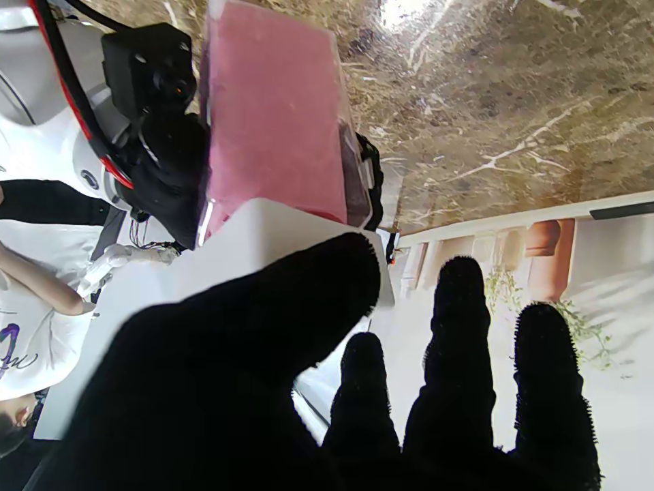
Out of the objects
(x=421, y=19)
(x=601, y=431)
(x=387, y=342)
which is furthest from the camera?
(x=387, y=342)

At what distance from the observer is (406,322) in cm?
105.1

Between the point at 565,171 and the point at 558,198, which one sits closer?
the point at 565,171

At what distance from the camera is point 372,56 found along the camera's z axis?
358mm

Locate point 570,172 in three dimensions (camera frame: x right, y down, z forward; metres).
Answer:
(0.321, -0.096, 0.477)

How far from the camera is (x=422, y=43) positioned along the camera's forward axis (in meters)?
0.325

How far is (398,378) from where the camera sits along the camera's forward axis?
999 mm

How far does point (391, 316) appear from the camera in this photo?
1.132 m

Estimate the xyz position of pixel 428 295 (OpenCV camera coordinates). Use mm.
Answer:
(274, 134, 985)

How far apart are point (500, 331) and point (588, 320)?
17.6 centimetres

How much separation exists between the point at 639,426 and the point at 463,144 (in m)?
0.455

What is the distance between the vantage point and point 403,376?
3.229 ft

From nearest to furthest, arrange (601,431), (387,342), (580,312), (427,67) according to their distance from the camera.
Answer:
1. (427,67)
2. (601,431)
3. (580,312)
4. (387,342)

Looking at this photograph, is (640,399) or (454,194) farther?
(454,194)

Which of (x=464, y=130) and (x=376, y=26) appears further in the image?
(x=464, y=130)

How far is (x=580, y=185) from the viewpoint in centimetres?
50.9

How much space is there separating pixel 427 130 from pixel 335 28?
0.184 metres

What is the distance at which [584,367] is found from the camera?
22.41 inches

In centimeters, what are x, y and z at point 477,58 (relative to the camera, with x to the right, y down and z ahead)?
(13.2, -16.4, 32.4)

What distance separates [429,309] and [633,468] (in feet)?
1.731

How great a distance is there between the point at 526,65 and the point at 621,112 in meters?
0.113

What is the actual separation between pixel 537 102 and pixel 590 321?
0.406 m

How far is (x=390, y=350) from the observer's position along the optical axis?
3.518ft
